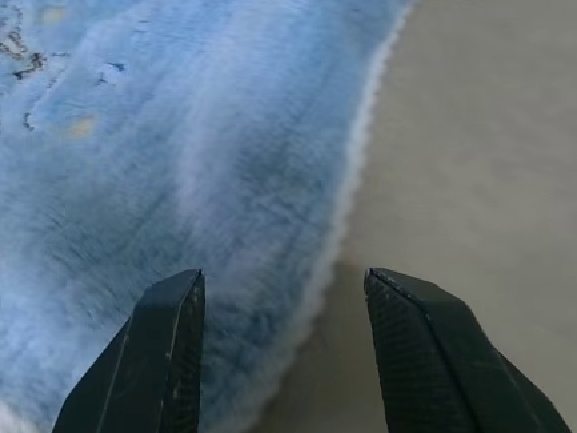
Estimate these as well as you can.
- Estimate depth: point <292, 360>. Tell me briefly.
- Depth: 9.8 centimetres.
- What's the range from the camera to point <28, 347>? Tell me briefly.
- Depth: 9.8 centimetres.
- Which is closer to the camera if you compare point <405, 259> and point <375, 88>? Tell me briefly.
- Point <405, 259> is in front.
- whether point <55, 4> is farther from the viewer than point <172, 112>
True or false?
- true
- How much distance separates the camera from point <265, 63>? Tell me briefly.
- The depth is 13.7 centimetres.
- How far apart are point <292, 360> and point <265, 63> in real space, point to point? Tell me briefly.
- About 7.7 centimetres apart.
